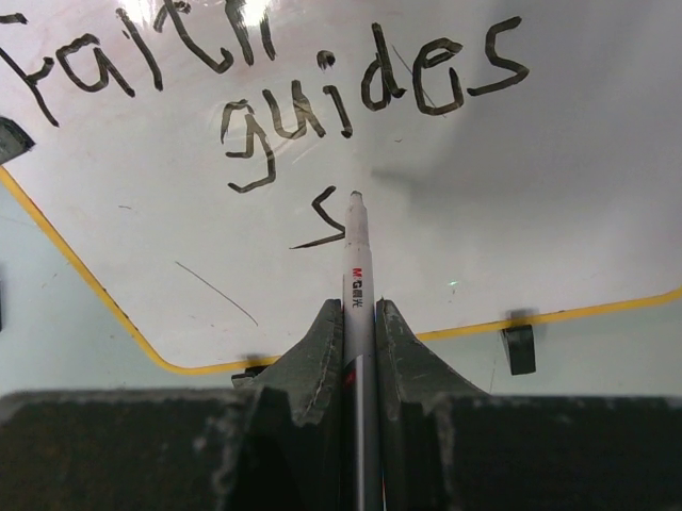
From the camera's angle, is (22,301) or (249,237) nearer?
(249,237)

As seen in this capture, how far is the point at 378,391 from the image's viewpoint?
0.353 ft

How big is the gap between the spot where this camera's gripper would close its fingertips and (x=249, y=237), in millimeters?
82

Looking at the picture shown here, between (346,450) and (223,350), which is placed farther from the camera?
(223,350)

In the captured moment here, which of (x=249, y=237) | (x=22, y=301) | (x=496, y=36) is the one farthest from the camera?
(x=22, y=301)

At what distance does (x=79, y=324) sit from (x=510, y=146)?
307 millimetres

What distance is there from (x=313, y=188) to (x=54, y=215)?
117 mm

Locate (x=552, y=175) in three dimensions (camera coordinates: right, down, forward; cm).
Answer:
(8.6, -3.2, 18.1)

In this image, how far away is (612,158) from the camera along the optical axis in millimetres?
174

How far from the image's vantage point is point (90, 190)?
19.9 cm

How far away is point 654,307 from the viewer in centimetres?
23.5

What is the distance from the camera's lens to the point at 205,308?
241 millimetres

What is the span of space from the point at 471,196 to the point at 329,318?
0.100m

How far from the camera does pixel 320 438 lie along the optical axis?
63 mm

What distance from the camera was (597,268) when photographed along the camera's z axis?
8.24 inches

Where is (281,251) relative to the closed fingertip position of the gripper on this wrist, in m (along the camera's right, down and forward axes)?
(-0.034, -0.020, 0.066)

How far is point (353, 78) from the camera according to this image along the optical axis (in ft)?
0.534

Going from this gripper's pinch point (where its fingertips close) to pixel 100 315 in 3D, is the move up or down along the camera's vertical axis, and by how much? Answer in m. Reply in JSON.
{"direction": "down", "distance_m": 0.024}

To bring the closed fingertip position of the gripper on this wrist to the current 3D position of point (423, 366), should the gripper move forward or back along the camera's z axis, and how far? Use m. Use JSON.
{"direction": "back", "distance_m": 0.060}

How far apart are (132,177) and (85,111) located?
1.16 inches

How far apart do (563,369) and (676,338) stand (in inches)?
2.36

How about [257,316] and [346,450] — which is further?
[257,316]

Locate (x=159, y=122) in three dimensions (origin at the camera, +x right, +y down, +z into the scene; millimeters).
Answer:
(-69, -51, 178)

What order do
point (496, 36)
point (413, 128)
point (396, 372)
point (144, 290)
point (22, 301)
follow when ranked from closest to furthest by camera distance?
point (396, 372)
point (496, 36)
point (413, 128)
point (144, 290)
point (22, 301)

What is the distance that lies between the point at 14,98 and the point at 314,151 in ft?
0.370

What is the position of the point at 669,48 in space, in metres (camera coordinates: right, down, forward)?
(0.111, -0.070, 0.148)

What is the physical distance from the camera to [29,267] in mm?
348
